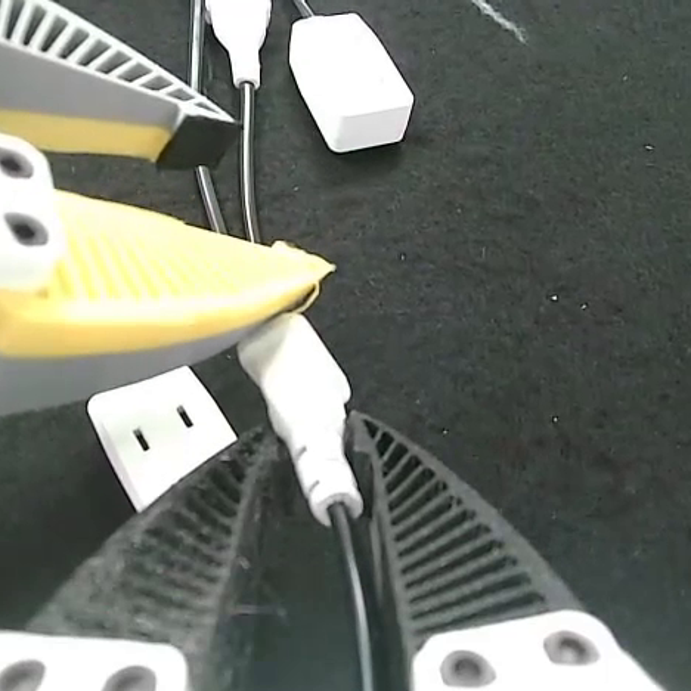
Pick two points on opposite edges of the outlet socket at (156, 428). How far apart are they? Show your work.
Actual span ≈ 3.0 cm
Edges: (109, 458), (210, 395)
Apparent span = √((210 − 109)² + (458 − 395)²) = 119 px
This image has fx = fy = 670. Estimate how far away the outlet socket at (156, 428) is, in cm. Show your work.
Distance = focal length × actual span / apparent span = 670 × 3.0 / 119 = 16.9 cm
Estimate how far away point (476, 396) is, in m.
0.213
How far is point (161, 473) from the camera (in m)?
0.169
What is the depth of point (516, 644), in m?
0.077
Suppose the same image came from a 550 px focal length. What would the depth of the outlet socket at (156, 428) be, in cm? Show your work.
Distance = focal length × actual span / apparent span = 550 × 3.0 / 119 = 13.9 cm
